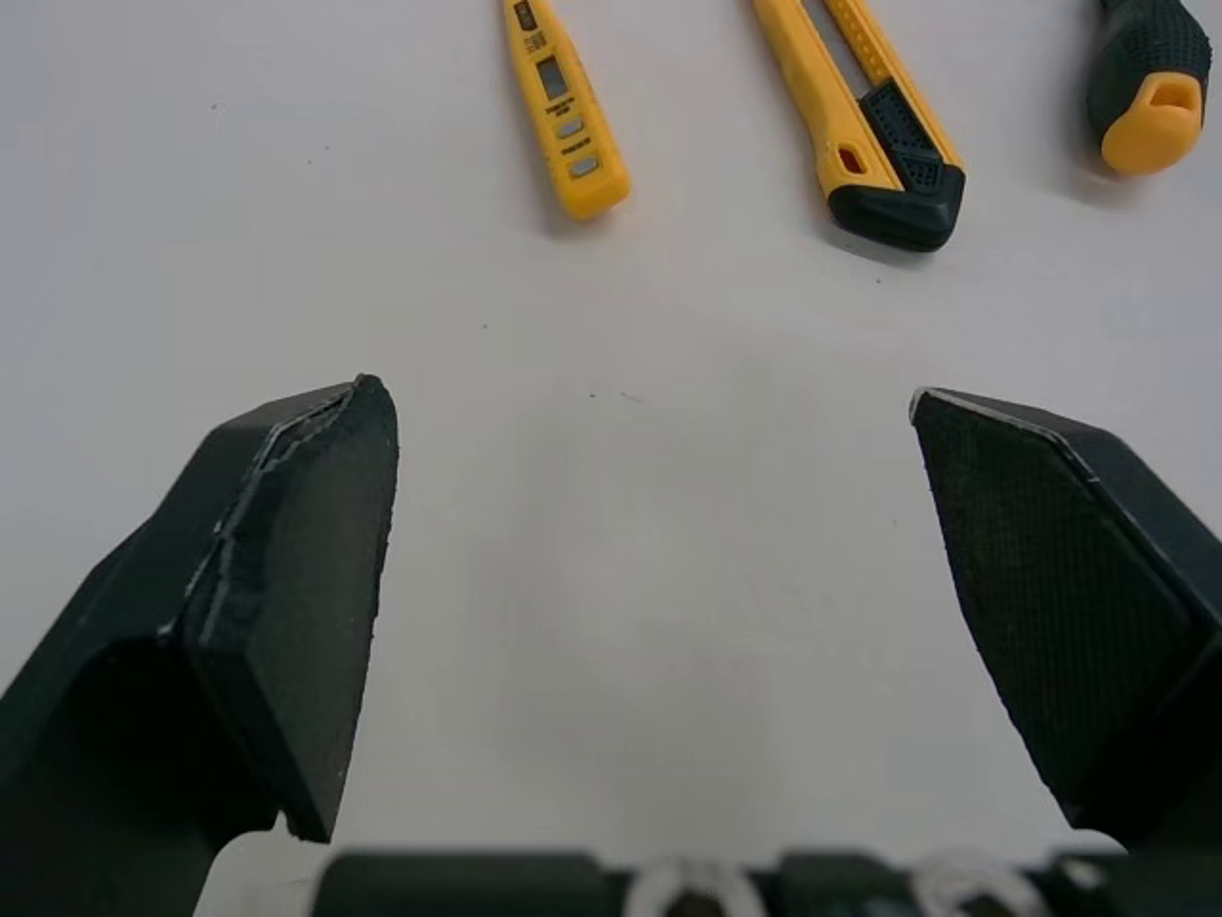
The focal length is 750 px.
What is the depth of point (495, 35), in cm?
22.6
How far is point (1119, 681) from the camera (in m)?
0.06
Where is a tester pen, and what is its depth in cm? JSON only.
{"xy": [558, 106], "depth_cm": 20.1}
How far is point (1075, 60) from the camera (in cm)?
21.1
